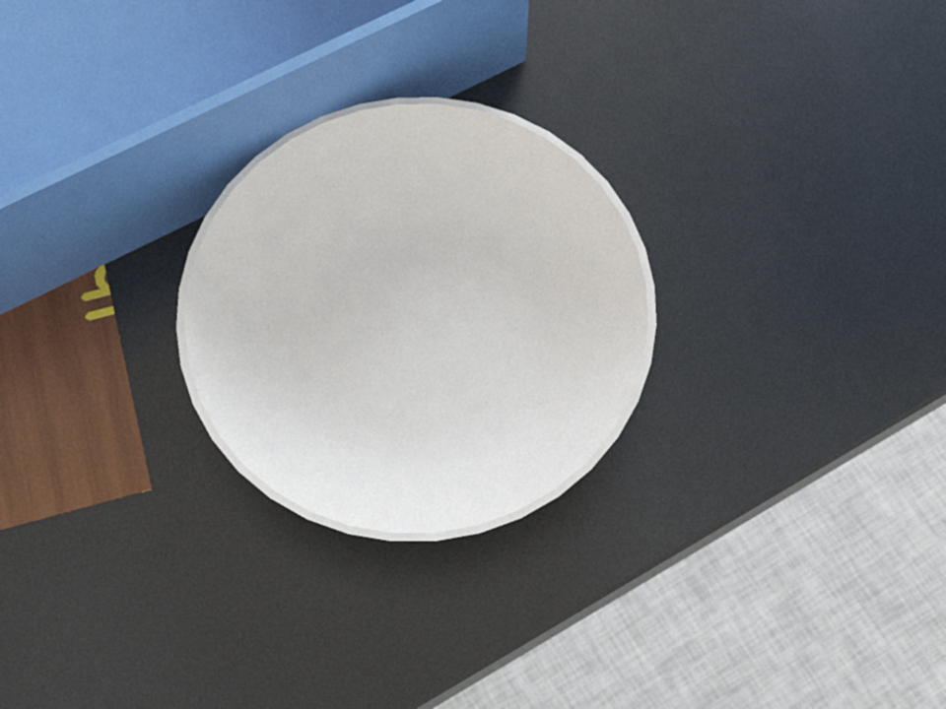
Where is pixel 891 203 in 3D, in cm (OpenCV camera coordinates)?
(17.7, -6.4, 63.0)

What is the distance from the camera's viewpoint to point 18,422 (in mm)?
598

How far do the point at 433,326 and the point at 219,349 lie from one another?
3.43 inches

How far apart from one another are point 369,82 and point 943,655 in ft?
3.509

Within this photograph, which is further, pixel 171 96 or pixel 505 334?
pixel 171 96

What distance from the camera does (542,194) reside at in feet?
2.006

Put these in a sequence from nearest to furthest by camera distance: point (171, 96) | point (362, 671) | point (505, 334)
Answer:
point (362, 671) → point (505, 334) → point (171, 96)

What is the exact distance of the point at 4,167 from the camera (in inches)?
25.00

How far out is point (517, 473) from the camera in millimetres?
572

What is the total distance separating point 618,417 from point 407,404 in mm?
88

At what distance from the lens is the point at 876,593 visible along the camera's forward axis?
147.7cm

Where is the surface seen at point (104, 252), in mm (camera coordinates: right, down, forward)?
(-152, -42, 614)

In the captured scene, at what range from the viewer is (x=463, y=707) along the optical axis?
1.441 metres

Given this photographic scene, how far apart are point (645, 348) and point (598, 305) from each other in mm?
36

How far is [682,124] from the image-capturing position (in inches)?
25.35

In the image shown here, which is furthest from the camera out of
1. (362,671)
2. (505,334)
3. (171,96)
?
(171,96)

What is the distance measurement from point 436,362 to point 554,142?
101 mm

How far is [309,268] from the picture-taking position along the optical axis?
615 millimetres

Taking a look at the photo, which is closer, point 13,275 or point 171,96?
point 13,275

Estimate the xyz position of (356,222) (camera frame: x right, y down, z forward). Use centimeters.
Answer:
(-4.9, -5.5, 62.1)

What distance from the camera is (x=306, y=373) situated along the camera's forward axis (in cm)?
60.1
